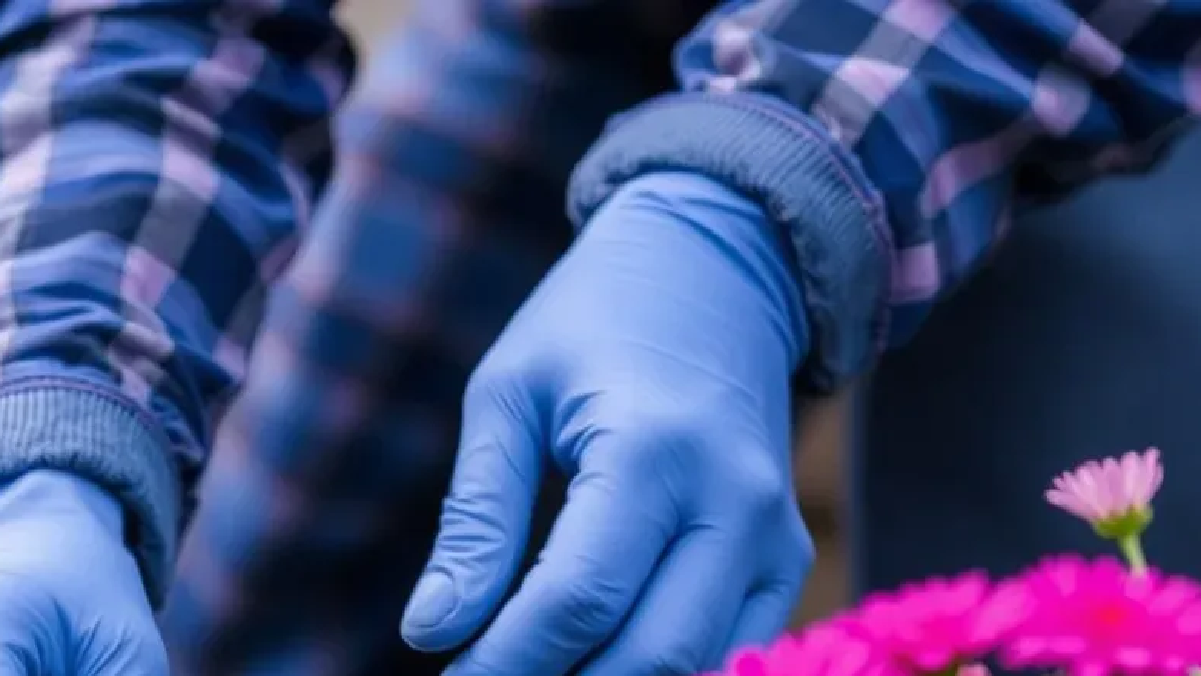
For this image, determine the depth of the knit cuff of sleeve near (787, 192).
=> 96.9 cm
Measure the straight-line distance from the blue rubber glove near (639, 498) to the knit cuff of sleeve near (787, 192).
=> 13.2 cm
